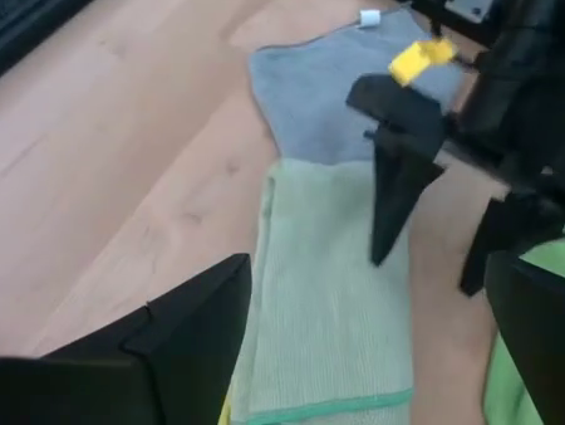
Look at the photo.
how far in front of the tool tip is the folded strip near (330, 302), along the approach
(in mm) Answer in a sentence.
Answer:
Moving straight along its axis, the tool tip reaches the level of the folded strip near (330, 302) after 136 mm.
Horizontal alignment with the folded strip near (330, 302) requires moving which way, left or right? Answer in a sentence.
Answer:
Horizontally, the folded strip near (330, 302) is offset from the gripper to the left.
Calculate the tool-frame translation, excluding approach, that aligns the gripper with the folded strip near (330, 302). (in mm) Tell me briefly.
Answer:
Shift 13 mm left and 100 mm down.
